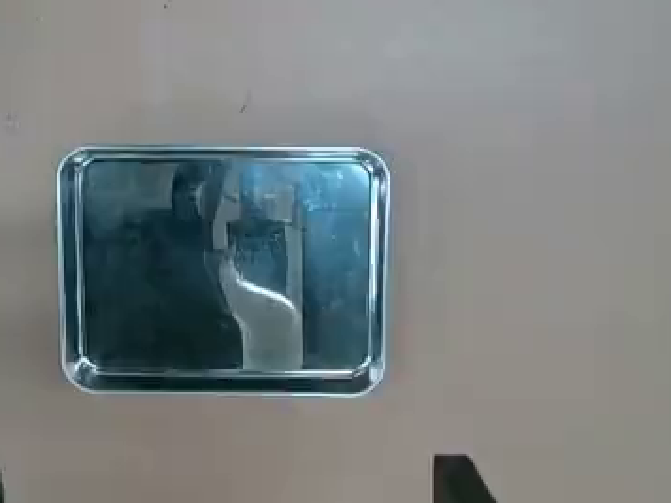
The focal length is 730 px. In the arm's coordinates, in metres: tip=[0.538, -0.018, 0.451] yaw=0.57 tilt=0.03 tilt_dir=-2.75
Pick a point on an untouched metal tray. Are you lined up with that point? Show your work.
Untouched metal tray: at (227, 268)
Going straight down, the gripper lands at: (273, 214)
Offset right in the picture ≈ -0.038 m
Offset up in the picture ≈ -0.043 m
Picture right, in the arm's axes = (cos(yaw), sin(yaw)) = (cos(0.57), sin(0.57)) = (0.842, 0.540)
Picture up, in the arm's axes = (-sin(yaw), cos(yaw)) = (-0.540, 0.842)
Move = offset right × picture right + offset up × picture up = -0.038 × (0.842, 0.540) + (-0.043) × (-0.540, 0.842) = (-0.009, -0.057) m
New position = tip + move = (0.538, -0.018) + (-0.009, -0.057) = (0.529, -0.075) m
Length of the move = √((-0.009)² + (-0.057)²) = 0.058 m
Lined up (within 0.02 m)? 0.058 ≥ 0.02, so no
